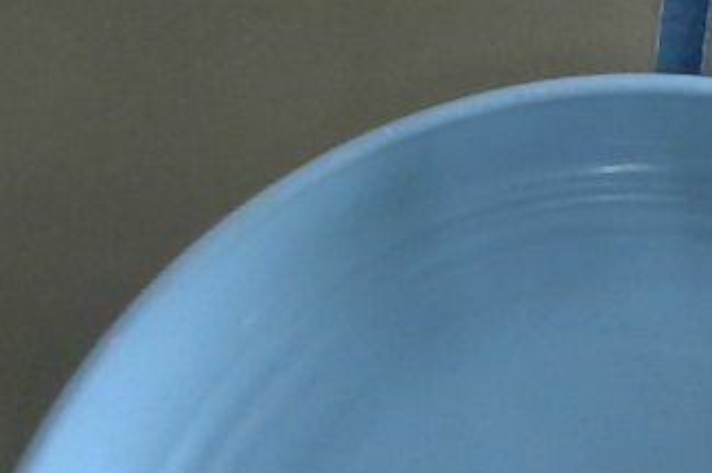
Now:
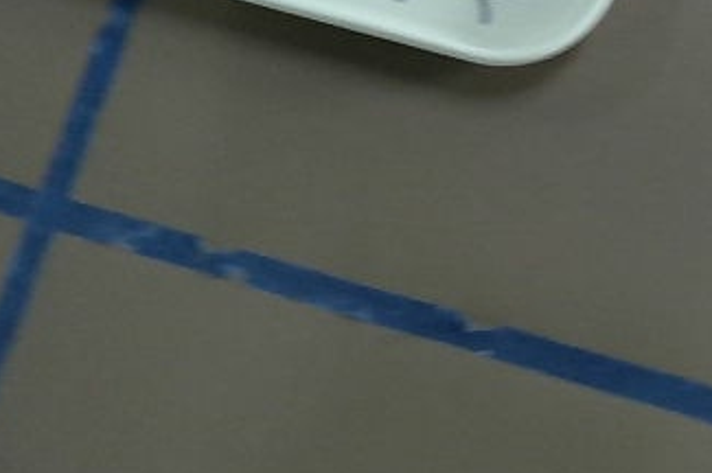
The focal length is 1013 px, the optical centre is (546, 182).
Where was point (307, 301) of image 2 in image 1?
out of view
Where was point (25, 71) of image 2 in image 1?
out of view
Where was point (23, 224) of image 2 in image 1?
out of view
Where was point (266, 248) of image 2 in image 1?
out of view
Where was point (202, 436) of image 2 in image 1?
out of view
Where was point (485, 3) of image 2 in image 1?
out of view
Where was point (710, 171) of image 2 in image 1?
out of view
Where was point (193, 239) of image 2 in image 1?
out of view
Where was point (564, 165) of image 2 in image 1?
out of view
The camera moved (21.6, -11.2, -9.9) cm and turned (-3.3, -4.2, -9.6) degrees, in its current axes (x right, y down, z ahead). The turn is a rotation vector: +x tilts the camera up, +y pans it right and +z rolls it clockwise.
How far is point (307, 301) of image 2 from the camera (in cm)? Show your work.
Same point in image 1: out of view, so can't triangulate
Estimated depth ≈ 29.3 cm
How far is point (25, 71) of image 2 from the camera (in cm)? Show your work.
Same point in image 1: out of view, so can't triangulate
Estimated depth ≈ 30.9 cm
